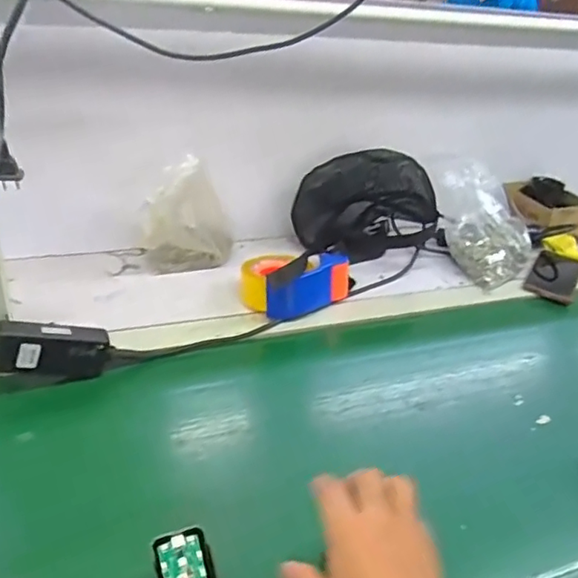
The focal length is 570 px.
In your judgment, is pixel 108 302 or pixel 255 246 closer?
pixel 108 302

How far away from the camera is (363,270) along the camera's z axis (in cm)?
95.4

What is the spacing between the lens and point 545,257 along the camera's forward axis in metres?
1.086

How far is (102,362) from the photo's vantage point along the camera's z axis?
65.9 cm

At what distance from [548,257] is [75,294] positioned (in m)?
0.846

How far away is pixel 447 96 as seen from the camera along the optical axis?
186.1 centimetres

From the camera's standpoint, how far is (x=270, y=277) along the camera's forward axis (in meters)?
0.753

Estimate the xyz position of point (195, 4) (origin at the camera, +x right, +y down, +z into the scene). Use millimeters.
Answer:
(-127, -386, 765)

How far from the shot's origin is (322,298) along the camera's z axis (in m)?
0.819

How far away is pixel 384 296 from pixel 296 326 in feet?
0.597

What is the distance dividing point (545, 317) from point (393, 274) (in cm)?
25.5

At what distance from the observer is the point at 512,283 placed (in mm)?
953

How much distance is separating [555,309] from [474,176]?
0.263 meters

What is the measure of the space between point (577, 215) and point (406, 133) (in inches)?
39.23

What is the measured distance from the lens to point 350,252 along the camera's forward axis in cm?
104.4

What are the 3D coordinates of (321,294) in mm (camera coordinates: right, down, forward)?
(47, 8, 813)

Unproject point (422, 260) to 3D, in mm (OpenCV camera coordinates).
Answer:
(234, -51, 988)

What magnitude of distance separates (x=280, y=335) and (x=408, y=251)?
0.347m

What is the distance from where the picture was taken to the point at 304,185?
94.2cm

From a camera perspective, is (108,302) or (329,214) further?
(329,214)

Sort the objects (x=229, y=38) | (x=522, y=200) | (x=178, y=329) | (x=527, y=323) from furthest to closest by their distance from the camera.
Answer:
(x=522, y=200) → (x=527, y=323) → (x=178, y=329) → (x=229, y=38)

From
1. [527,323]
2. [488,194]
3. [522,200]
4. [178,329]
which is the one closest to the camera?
[178,329]

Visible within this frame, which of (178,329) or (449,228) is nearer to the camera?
(178,329)
